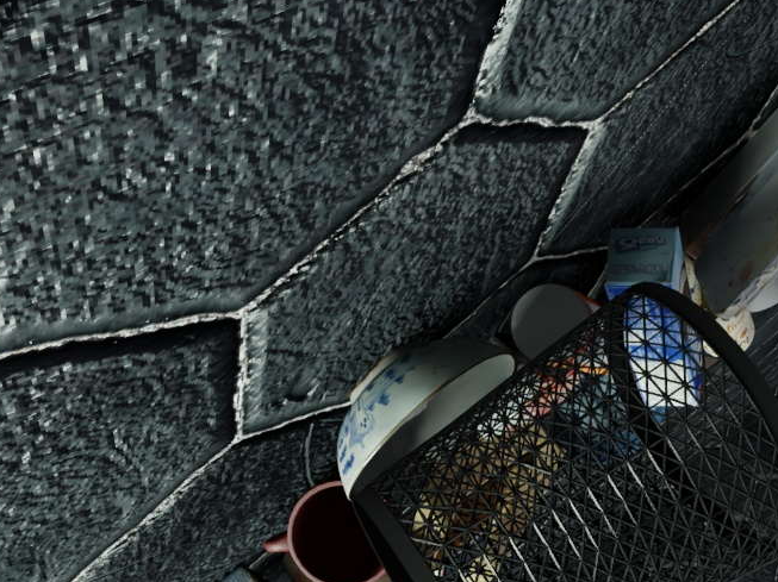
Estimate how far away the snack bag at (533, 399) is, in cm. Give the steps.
Edges: (484, 437), (575, 359)
Physical span across the line of sight ≈ 11.4 cm
Apparent span = √((575 − 484)² + (437 − 359)²) = 120 px
Focal length ≈ 1090 px
Depth = focal length × physical span / apparent span = 1090 × 11.4 / 120 = 103.5 cm
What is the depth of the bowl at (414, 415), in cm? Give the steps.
Edges: (339, 475), (508, 351)
Physical span across the line of sight ≈ 14.5 cm
Apparent span = √((508 − 339)² + (475 − 351)²) = 210 px
Depth = focal length × physical span / apparent span = 1090 × 14.5 / 210 = 75.3 cm
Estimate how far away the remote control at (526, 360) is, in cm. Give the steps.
Edges: (497, 332), (551, 369)
Physical span across the line of sight ≈ 5.5 cm
Apparent span = √((551 − 497)² + (369 − 332)²) = 65 px
Depth = focal length × physical span / apparent span = 1090 × 5.5 / 65 = 92.2 cm
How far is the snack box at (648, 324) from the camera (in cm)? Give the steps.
Edges: (629, 228), (664, 413)
Physical span across the line of sight ≈ 16.2 cm
Apparent span = √((664 − 629)² + (413 − 228)²) = 188 px
Depth = focal length × physical span / apparent span = 1090 × 16.2 / 188 = 93.9 cm
